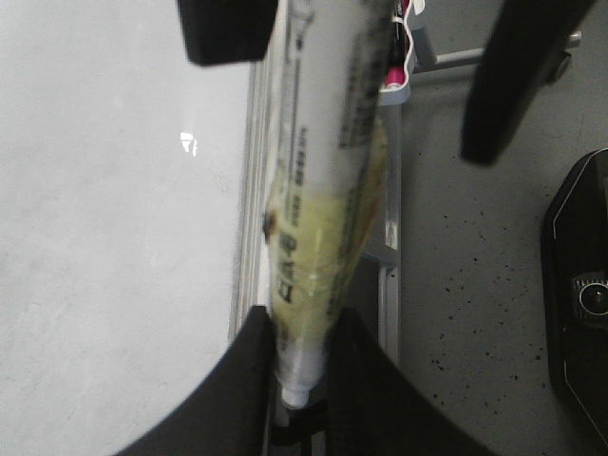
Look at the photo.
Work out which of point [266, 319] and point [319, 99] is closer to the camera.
Point [319, 99].

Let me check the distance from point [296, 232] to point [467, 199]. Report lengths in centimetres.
101.3 centimetres.

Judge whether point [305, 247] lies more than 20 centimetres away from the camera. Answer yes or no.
No.

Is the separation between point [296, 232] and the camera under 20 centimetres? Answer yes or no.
Yes.

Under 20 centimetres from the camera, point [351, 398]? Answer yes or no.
Yes.

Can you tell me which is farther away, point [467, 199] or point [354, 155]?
Point [467, 199].

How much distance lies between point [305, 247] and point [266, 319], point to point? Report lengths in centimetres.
2.7 centimetres.

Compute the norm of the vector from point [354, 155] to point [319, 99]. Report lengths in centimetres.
1.1 centimetres.

